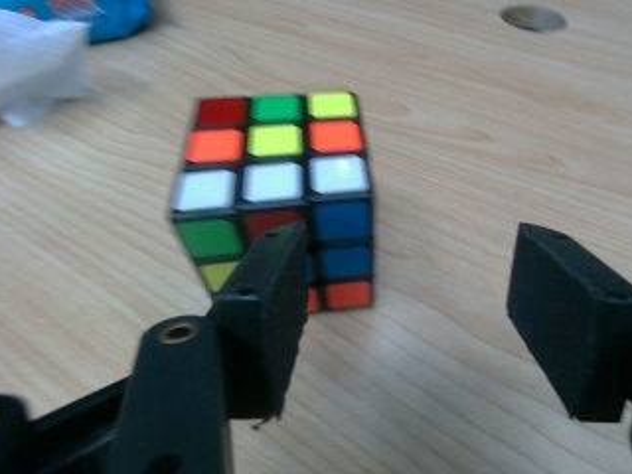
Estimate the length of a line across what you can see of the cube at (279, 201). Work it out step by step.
Real size ≈ 5.3 cm
Opposite edges: (172, 201), (372, 201)
Size in the image = 372 − 172 = 200 px
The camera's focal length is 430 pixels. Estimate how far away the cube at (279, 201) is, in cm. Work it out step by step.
Depth = focal length × real size / size in the image = 430 × 5.3 / 200 = 11.4 cm
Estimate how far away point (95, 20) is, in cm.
27.9
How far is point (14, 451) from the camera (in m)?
0.05
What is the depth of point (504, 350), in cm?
14.9
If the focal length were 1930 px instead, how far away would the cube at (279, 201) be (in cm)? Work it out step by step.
Depth = focal length × real size / size in the image = 1930 × 5.3 / 200 = 51.1 cm
